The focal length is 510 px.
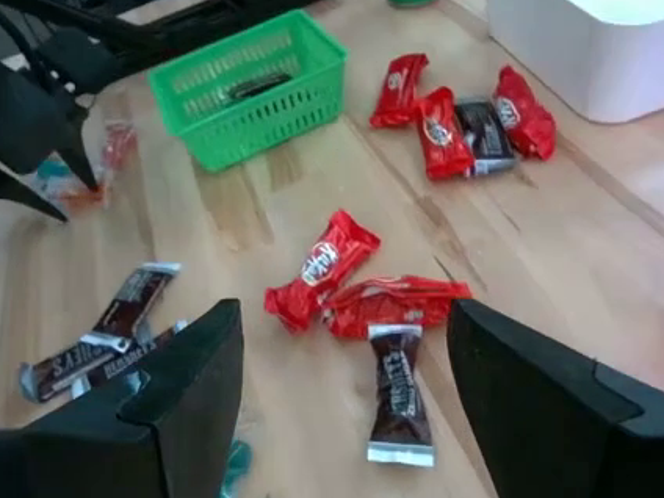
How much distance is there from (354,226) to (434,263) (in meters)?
0.056

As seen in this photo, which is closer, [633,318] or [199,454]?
[199,454]

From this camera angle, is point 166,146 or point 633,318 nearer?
point 633,318

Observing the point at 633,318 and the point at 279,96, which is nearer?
the point at 633,318

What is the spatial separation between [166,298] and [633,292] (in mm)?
284

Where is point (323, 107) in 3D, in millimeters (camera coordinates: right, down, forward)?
(-8, -116, 416)

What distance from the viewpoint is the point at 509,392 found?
0.083m

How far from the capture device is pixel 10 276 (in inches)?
15.35

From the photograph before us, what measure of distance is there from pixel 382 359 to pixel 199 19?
0.461 m

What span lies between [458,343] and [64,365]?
292mm

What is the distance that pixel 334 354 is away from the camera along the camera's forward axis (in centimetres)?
29.5

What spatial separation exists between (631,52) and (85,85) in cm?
37.0

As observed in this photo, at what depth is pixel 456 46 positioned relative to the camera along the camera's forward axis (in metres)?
0.468

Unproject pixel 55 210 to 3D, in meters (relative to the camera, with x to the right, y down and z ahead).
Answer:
(-0.227, -0.031, 0.405)

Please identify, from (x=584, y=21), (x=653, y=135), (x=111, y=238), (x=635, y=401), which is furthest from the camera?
(x=111, y=238)

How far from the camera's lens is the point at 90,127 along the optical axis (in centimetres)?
50.7

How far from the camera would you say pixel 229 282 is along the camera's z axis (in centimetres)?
34.4

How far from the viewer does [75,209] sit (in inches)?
16.84

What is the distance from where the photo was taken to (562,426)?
7.0 cm

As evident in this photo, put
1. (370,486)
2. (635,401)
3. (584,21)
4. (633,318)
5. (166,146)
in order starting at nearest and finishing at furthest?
(635,401) < (370,486) < (633,318) < (584,21) < (166,146)

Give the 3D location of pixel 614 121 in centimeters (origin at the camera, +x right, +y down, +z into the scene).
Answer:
(19.9, -9.0, 36.4)

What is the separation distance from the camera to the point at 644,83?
0.338m

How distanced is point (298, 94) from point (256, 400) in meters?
0.235
